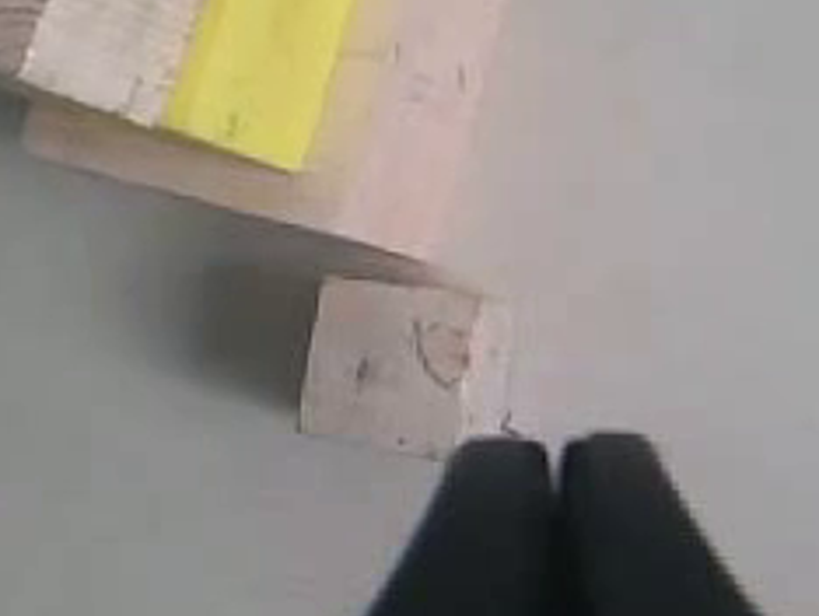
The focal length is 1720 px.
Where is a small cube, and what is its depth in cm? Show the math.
Pixel: (411, 362)
Edges: (313, 352), (507, 384)
Span in pixels = √((507 - 313)² + (384 - 352)²) = 197 px
True span ≈ 4.8 cm
Distance from the camera = focal length × true span / span in pixels = 1720 × 4.8 / 197 = 41.9 cm
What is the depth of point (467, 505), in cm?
10.4
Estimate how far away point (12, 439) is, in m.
0.47
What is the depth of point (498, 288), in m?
0.45
